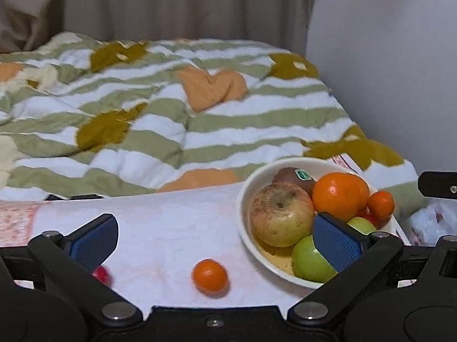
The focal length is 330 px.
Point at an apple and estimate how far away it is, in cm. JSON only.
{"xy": [282, 214], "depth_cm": 32.4}
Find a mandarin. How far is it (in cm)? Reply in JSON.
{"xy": [211, 276], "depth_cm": 29.9}
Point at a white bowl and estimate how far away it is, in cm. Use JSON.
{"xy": [242, 207], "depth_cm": 37.0}
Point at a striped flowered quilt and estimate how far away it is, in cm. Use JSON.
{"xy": [129, 119], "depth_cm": 80.7}
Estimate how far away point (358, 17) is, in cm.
100.4
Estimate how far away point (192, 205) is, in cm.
40.7
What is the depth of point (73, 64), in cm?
104.1
